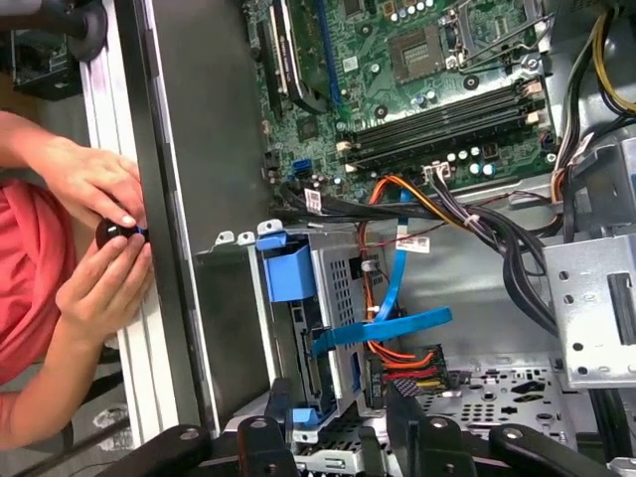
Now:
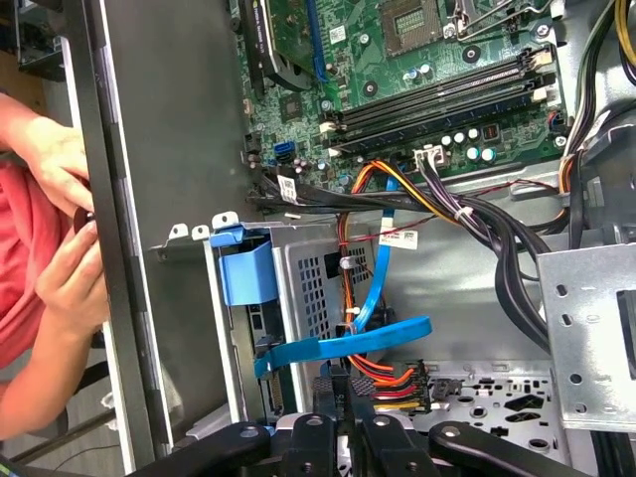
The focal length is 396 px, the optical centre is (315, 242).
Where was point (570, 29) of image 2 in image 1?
[555, 62]
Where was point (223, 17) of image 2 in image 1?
[242, 46]
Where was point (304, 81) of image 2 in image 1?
[322, 105]
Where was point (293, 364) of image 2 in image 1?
[333, 351]
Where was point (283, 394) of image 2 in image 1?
[321, 379]
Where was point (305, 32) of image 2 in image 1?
[323, 62]
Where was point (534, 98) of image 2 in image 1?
[528, 121]
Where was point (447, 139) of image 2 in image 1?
[452, 156]
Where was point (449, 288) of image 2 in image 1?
[456, 289]
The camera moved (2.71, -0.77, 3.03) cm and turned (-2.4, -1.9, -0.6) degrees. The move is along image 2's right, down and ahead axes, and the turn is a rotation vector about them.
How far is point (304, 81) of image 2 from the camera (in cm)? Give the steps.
Same point in image 1: (322, 105)
Lens distortion: small
With the camera's turn undone = (322, 105) rotated by (2.4, 1.9, 0.6) degrees = (337, 86)
Disparity in x = 337 - 304 = 33 px
Pixels from centre = 337 - 315 = 22 px
Depth = (focal length * move right - pixels from centre * move ahead) / disparity = (396 * 2.71 - 22 * 3.03) / 33 = (1073.16 - 66.66) / 33 = 1006.5 / 33 = 30.5 cm
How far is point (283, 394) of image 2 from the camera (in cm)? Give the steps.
Same point in image 1: (321, 379)
Lens distortion: small
With the camera's turn undone = (321, 379) rotated by (2.4, 1.9, 0.6) degrees = (333, 361)
Disparity in x = 333 - 283 = 50 px
Pixels from centre = 333 - 315 = 18 px
Depth = (focal length * move right - pixels from centre * move ahead) / disparity = (396 * 2.71 - 18 * 3.03) / 50 = (1073.16 - 54.54) / 50 = 1018.62 / 50 = 20.4 cm
